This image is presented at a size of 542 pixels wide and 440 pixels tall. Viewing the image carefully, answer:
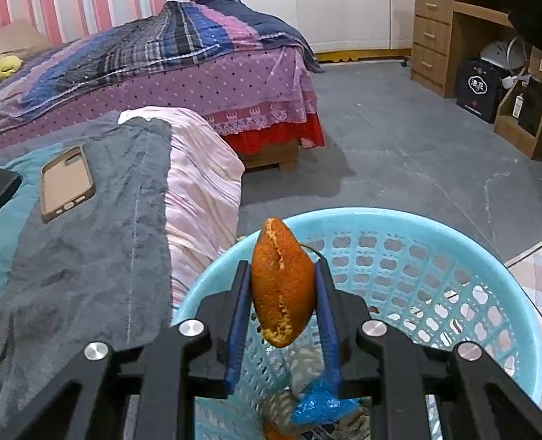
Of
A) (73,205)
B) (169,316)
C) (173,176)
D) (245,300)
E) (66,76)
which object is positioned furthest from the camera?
(66,76)

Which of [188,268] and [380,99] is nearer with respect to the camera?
[188,268]

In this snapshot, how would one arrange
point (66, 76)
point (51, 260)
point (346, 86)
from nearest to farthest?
point (51, 260) → point (66, 76) → point (346, 86)

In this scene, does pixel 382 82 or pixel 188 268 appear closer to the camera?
pixel 188 268

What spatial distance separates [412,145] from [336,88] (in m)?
0.769

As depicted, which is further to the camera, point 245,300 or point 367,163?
point 367,163

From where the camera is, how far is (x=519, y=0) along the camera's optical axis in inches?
29.78

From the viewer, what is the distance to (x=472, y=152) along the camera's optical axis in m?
1.184

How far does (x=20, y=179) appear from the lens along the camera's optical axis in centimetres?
36.7

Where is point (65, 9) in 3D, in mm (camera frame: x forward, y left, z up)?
(1902, 1850, 1782)

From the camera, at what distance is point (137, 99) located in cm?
85.0

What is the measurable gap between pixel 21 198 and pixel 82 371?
41.5 centimetres

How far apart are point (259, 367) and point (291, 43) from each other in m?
0.887

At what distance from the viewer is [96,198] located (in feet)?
1.007

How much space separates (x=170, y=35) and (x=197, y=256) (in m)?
0.962

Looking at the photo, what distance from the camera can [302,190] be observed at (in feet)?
3.626

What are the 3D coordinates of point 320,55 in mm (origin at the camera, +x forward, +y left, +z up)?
(2180, -373, 1253)

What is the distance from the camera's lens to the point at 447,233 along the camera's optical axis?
0.760 ft

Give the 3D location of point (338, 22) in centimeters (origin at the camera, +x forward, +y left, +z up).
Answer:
(202.9, -50.8, 147.3)

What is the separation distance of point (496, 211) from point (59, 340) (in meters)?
1.186

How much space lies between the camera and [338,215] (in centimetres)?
26.3

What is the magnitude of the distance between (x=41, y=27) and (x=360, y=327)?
329.5 centimetres

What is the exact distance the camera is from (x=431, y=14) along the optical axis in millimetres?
1441
